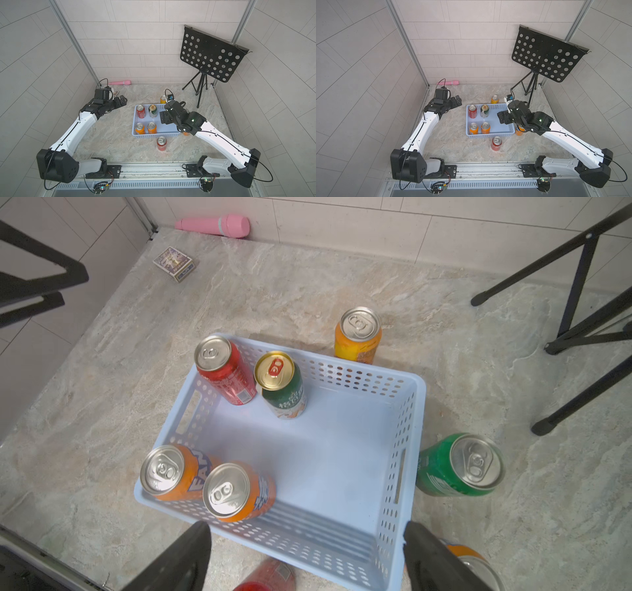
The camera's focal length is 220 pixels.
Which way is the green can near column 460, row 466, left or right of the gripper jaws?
Should be right.
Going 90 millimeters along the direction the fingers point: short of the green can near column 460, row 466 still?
Yes.
